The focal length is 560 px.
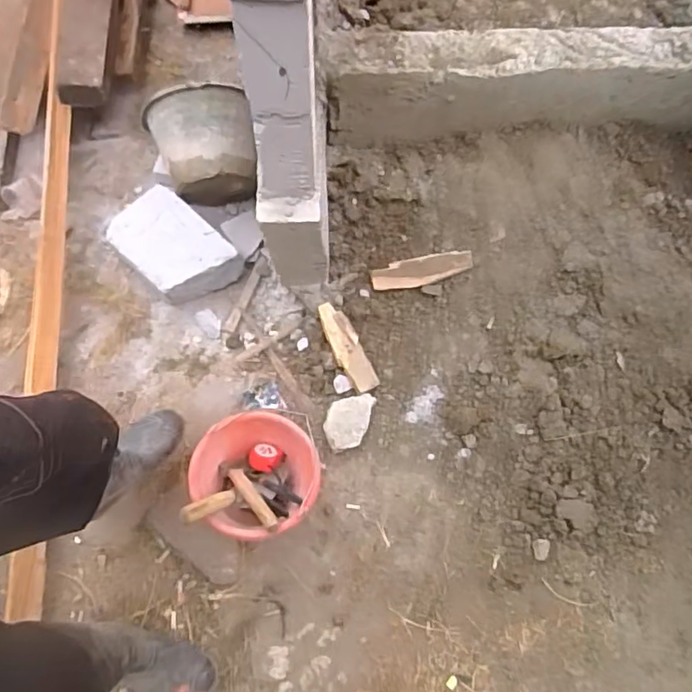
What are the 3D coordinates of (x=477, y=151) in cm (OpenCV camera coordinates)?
(31.7, -46.8, 135.6)

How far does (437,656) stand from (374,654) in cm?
12.4

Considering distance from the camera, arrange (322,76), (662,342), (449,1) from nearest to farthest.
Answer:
(322,76) < (662,342) < (449,1)

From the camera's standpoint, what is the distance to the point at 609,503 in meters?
1.197

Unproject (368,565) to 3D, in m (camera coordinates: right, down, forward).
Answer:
(0.046, 0.454, 1.164)

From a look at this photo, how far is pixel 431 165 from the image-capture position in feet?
4.410

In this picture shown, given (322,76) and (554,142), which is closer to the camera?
(322,76)

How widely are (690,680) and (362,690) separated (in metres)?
0.632

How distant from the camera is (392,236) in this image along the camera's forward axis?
4.341ft

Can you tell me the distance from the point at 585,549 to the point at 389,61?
1115 mm

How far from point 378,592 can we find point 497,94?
1106 millimetres

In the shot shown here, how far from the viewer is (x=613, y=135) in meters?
1.374

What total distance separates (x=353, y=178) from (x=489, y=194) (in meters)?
0.328

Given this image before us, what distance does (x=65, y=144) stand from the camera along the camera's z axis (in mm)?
1375

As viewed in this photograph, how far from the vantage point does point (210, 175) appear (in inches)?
50.37

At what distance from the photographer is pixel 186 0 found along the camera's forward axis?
1.684m

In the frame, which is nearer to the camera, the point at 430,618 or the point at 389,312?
the point at 430,618

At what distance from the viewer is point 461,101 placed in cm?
126.5

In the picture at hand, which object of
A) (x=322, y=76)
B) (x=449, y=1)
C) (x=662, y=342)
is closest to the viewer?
(x=322, y=76)

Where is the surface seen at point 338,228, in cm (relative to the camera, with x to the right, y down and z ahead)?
(-1.9, -27.7, 132.5)

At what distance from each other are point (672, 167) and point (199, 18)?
1.370m

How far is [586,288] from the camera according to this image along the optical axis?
1284mm

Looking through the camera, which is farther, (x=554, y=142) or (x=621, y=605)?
(x=554, y=142)
